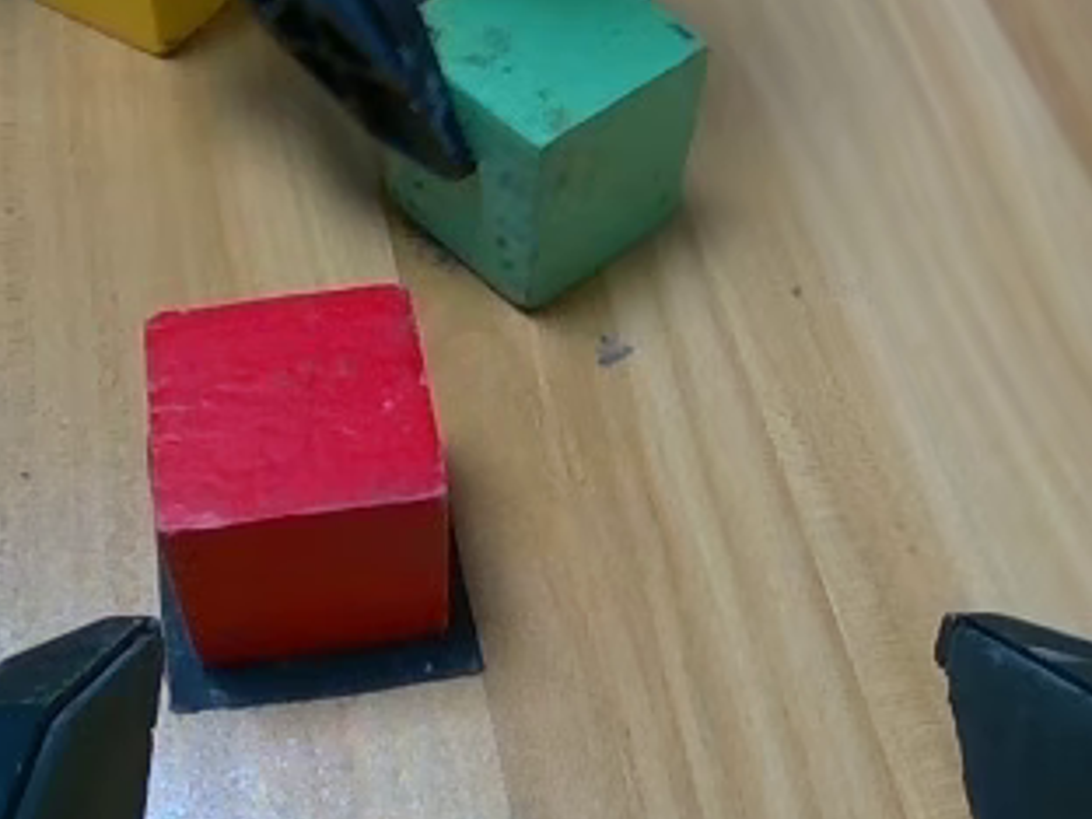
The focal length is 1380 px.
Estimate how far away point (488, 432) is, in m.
0.23
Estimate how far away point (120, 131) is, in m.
0.27
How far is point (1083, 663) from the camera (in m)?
0.10
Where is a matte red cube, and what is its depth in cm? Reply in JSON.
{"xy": [299, 470], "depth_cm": 18.2}
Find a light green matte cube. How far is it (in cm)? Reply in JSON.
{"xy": [572, 71], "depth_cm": 21.9}
